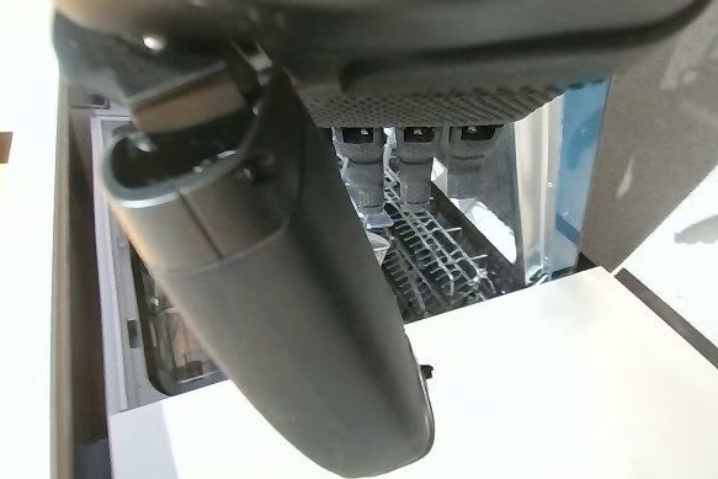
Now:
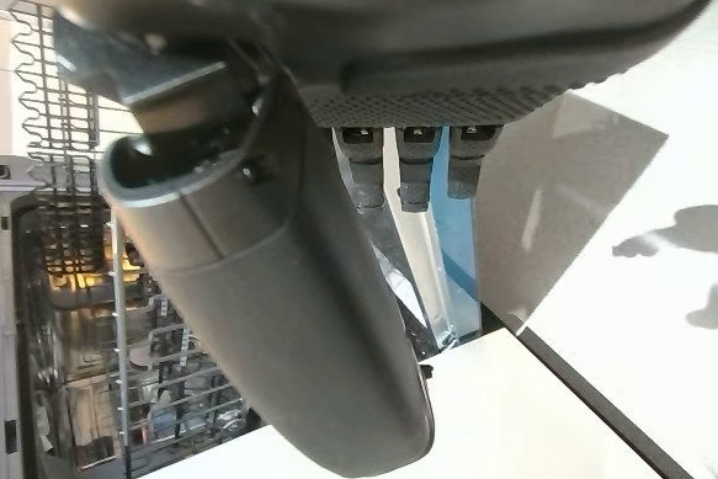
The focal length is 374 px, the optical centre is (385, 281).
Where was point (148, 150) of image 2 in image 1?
on the gripper
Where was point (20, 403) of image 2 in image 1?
[138, 308]
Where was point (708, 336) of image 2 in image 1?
out of view
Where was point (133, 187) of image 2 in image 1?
on the gripper
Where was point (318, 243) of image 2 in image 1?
on the gripper
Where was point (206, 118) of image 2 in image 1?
on the gripper
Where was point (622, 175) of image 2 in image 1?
out of view
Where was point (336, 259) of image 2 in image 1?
on the gripper
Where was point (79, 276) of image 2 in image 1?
hidden
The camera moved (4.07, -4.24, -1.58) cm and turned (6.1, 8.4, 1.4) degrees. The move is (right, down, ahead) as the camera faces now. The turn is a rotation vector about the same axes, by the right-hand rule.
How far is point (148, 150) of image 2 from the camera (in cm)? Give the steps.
In image 1: it moves with the camera, so can't triangulate
Depth by eye: about 5.5 cm
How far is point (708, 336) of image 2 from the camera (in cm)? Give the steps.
In image 1: out of view, so can't triangulate
Depth by eye: about 54.7 cm
